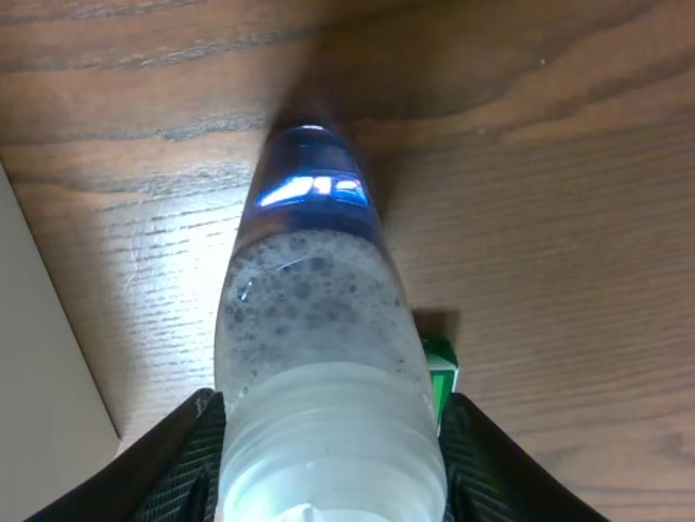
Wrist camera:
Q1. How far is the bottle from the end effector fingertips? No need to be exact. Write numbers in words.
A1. Twenty-seven millimetres

